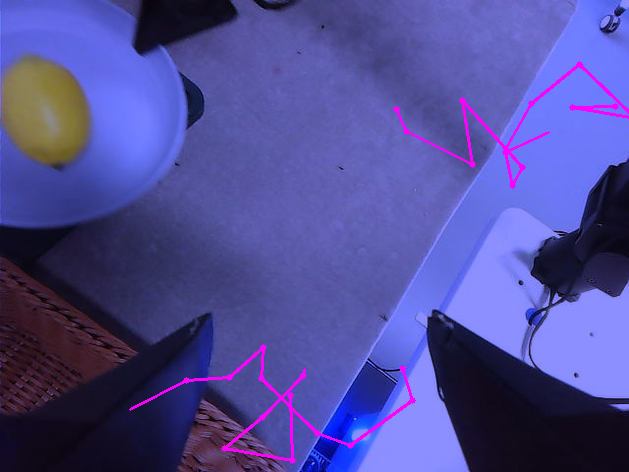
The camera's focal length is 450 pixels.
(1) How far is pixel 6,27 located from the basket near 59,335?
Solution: They're about 22.9 cm apart.
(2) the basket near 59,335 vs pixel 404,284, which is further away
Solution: That would be pixel 404,284.
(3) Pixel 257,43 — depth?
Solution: Looks like 50.2 cm.
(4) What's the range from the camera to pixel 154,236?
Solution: Roughly 40.2 cm.
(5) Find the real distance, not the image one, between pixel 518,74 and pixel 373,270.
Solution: Around 35.1 cm.
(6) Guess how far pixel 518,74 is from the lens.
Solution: I'd say 58.7 cm.
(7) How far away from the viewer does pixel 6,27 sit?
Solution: I'd estimate 32.5 cm.
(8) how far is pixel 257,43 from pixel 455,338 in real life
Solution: Somewhere around 47.2 cm.
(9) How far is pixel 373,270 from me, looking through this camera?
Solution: Pixel 373,270 sits about 44.4 cm away.
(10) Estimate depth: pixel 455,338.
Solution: The camera is 11.0 cm from pixel 455,338.
